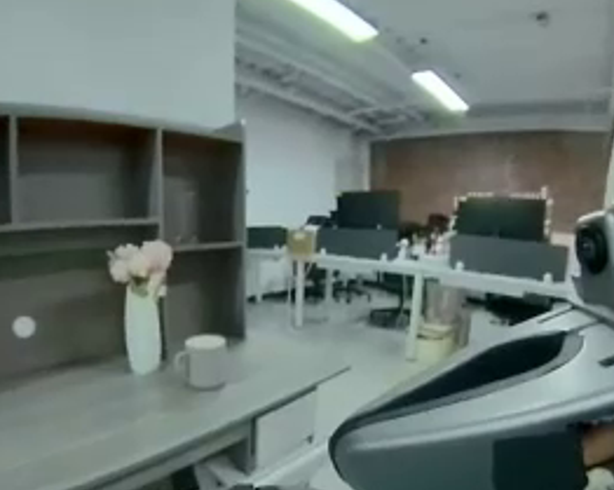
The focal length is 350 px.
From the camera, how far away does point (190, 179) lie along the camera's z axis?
928 mm

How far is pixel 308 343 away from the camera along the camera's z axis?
304.4 cm

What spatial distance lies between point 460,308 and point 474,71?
9.134 feet

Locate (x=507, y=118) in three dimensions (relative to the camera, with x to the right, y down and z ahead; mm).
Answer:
(2797, -1818, 4789)

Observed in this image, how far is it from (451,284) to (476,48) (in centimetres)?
247.8

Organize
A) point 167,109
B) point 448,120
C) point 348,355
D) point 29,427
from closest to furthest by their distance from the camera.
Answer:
point 29,427 < point 167,109 < point 348,355 < point 448,120

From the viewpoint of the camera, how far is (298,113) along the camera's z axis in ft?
16.34

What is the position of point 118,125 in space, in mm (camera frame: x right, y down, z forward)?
(-392, -273, 695)

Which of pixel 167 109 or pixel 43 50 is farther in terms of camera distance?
pixel 167 109

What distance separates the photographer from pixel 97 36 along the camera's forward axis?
0.73 metres

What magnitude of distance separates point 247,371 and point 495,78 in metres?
4.63

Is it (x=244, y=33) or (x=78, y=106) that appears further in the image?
(x=244, y=33)

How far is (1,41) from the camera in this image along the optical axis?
22.05 inches

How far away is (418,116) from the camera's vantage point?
534.2cm

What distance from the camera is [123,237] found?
2.481 feet

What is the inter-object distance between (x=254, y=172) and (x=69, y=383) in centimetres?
404.3

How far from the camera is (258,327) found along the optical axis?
3424 mm

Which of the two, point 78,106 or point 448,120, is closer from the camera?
point 78,106

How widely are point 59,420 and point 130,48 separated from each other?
0.87m

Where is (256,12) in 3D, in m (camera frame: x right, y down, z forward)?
(-0.371, -2.053, 2.927)

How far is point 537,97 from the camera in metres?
4.30

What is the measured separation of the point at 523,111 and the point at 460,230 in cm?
330.5

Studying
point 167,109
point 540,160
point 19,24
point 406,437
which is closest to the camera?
point 406,437
